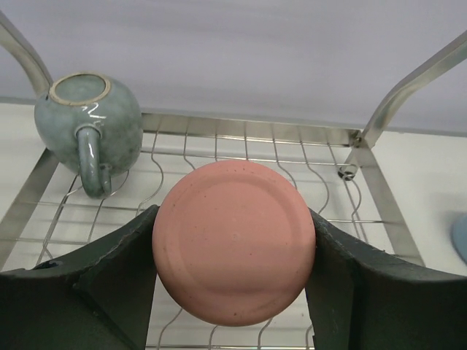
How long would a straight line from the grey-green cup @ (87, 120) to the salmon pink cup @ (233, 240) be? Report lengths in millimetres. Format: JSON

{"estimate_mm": 196}

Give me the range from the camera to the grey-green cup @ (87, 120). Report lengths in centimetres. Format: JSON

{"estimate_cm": 24}

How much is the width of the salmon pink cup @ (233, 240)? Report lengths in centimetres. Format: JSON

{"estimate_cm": 6}

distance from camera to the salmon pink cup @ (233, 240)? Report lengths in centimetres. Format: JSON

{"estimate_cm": 10}

